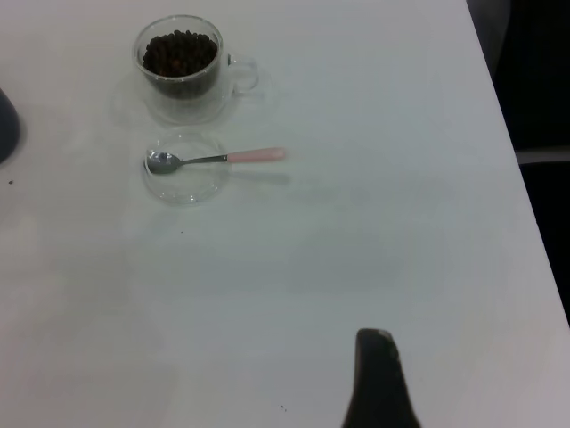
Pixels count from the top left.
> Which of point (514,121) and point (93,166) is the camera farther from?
point (514,121)
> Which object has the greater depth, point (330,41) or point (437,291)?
point (330,41)
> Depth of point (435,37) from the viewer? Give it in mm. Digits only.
636
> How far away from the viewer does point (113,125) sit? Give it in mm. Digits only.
576
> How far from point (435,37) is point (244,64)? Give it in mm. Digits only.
226
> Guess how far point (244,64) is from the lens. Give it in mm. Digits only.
618
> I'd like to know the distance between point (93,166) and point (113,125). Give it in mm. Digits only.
54
